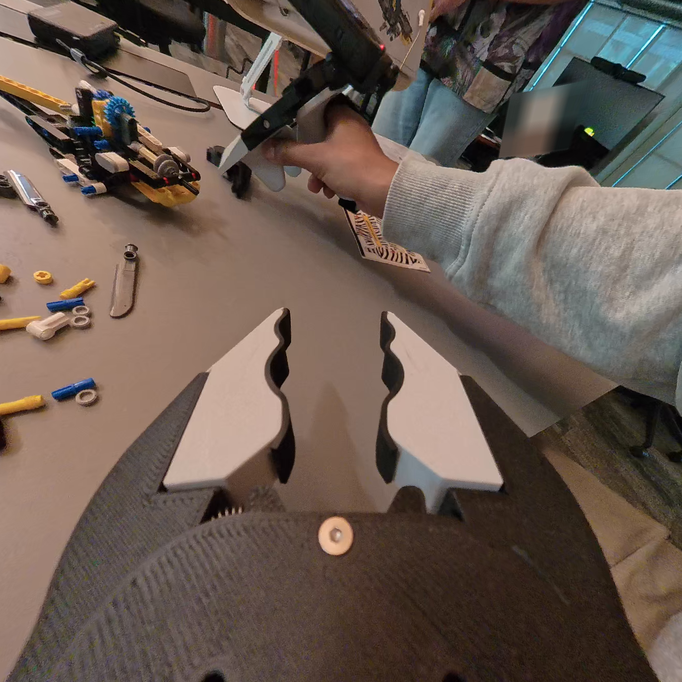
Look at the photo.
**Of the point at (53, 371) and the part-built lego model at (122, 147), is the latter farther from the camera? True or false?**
true

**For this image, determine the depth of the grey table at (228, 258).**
24.6 centimetres

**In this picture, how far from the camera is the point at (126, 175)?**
22.3 centimetres

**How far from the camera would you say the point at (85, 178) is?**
22.4 centimetres

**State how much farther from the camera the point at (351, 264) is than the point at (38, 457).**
19.7 centimetres

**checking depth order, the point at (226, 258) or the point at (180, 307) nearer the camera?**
the point at (180, 307)

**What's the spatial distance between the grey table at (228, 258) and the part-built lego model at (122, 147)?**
11.3 centimetres

